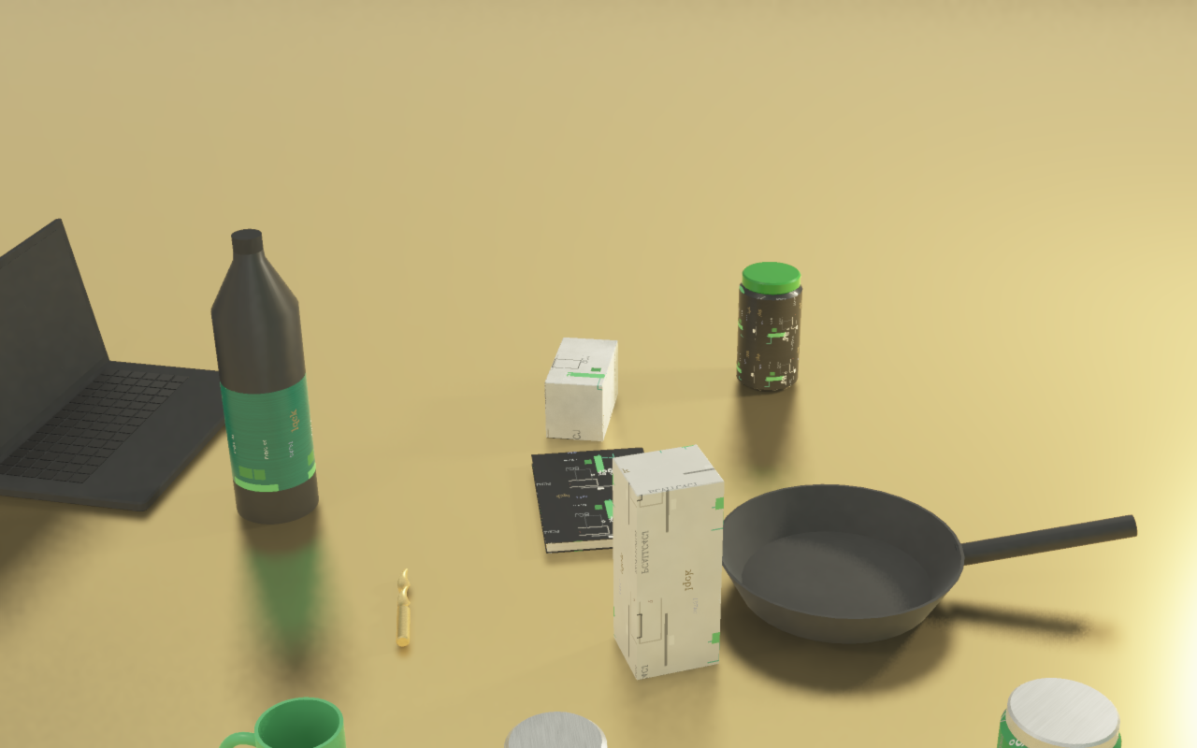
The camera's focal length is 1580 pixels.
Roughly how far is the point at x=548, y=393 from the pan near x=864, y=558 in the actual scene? 0.42 meters
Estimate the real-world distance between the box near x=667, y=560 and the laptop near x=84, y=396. 0.88 meters
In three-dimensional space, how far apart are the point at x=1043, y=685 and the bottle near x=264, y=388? 0.82 meters
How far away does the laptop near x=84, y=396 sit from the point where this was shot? 1.91 meters
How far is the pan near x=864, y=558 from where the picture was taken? 1.59 meters
